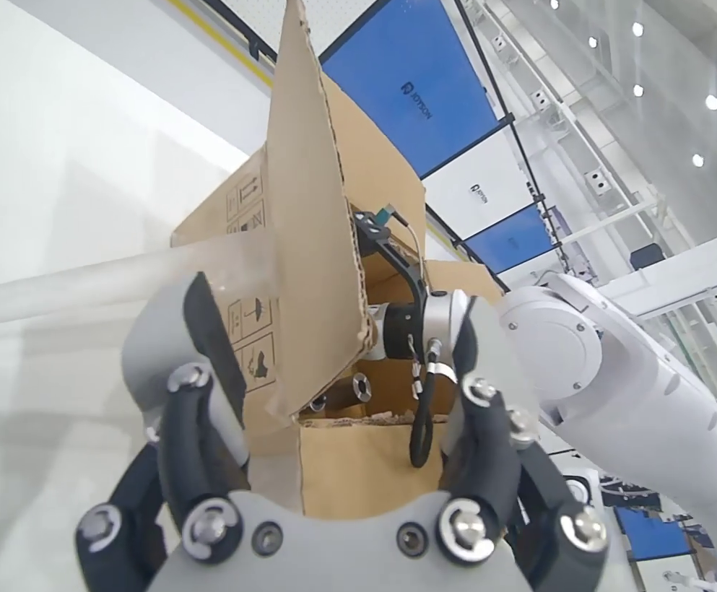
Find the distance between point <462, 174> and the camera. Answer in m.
approximately 3.3 meters
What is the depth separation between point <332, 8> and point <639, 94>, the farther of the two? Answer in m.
approximately 3.6 meters
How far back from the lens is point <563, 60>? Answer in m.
approximately 5.8 meters
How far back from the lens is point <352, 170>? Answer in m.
approximately 0.4 meters
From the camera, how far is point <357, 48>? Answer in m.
approximately 2.1 meters
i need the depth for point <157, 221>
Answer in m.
approximately 0.4 meters
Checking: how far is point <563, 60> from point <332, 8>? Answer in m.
approximately 5.9 meters
